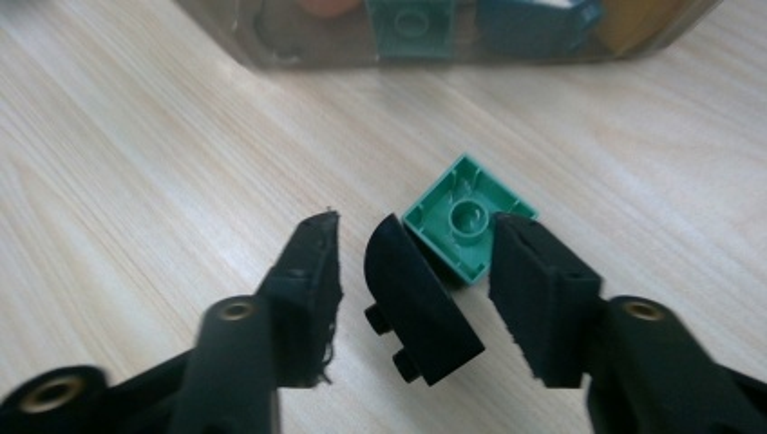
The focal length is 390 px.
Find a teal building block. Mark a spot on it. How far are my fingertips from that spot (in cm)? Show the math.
Where the fingertips would meet: pixel (414, 239), depth: about 11.2 cm
Teal building block: pixel (449, 219), depth: about 12.9 cm
Forward = object depth - fingertip depth = 12.9 - 11.2 = 1.7 cm
Right of the fingertips: about 1.3 cm
Down from the fingertips: about -0.6 cm
Distance = sqrt(forward^2 + right^2 + down^2) = sqrt(1.7^2 + 1.3^2 + (-0.6)^2) = 2.2 cm
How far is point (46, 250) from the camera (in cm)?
17.2
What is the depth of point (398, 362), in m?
0.116
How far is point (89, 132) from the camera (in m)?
0.185
